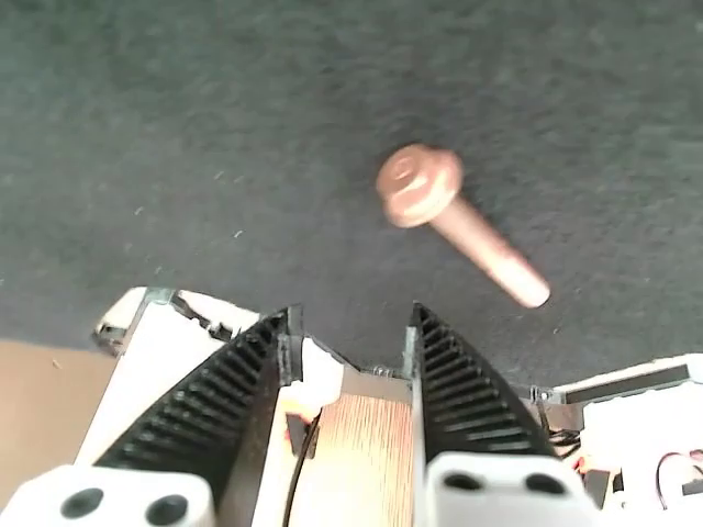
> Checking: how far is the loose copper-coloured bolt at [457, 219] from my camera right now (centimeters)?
Around 12.4 centimeters.
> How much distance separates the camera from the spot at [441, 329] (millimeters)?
Looks like 119 millimeters.
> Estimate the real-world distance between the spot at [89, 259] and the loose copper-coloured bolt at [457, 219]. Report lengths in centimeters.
Somewhere around 14.7 centimeters.
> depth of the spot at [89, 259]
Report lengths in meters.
About 0.197 meters.
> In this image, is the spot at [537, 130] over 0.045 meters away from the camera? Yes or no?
yes
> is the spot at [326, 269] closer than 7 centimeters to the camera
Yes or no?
no
